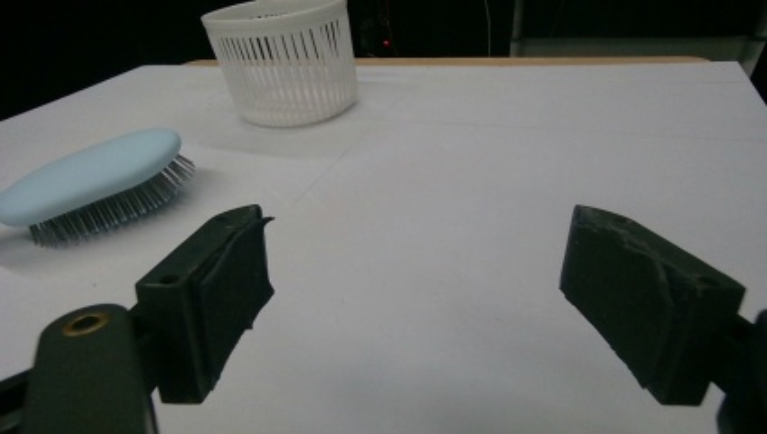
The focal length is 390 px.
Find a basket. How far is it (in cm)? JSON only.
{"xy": [283, 62], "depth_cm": 31.8}
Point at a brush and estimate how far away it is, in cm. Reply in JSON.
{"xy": [96, 187], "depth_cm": 23.3}
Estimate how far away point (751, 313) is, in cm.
15.4
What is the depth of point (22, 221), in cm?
23.1
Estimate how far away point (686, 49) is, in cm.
137.6
